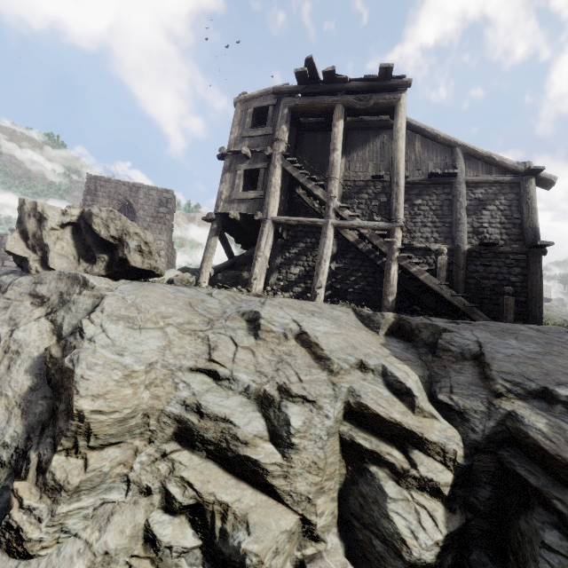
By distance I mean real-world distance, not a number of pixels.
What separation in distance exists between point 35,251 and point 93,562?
23.5ft

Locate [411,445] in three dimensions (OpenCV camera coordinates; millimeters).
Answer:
(2184, 2778, 4871)

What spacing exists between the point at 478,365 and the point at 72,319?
27.6 ft

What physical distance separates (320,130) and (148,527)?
14.7 m

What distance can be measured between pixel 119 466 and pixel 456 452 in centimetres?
536

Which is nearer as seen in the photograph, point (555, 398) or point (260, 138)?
point (555, 398)

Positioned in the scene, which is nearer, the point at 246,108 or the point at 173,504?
the point at 173,504

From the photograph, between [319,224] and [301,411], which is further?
[319,224]

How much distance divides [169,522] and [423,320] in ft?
23.1

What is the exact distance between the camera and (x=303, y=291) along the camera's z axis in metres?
12.3

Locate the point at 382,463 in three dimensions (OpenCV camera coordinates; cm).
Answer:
(168, 305, 482)

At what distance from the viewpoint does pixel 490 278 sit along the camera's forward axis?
1073 cm

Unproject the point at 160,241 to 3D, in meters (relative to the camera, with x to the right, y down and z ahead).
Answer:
(-9.36, -3.19, 21.47)

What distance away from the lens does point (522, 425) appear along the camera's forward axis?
460 cm

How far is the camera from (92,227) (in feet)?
24.2

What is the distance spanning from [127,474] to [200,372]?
174cm

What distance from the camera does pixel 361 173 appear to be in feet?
41.3

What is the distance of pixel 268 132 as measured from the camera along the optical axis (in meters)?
11.7

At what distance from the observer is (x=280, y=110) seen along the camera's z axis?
11.5 meters

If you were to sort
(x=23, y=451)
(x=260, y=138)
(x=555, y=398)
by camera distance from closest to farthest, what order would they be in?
(x=23, y=451), (x=555, y=398), (x=260, y=138)

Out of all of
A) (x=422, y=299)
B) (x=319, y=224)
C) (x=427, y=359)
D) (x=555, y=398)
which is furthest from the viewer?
(x=422, y=299)

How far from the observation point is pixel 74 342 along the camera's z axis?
478 centimetres

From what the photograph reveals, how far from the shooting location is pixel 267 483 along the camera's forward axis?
14.2ft
